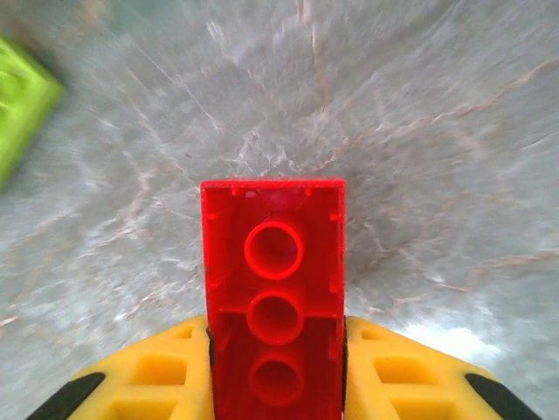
1. Where's the lime green brick relative to you, gripper frame, all three ways?
98 millimeters left / 55 millimeters up / 68 millimeters forward
2. lateral offset of the red lego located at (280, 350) from the gripper fingers?
1 millimeter left
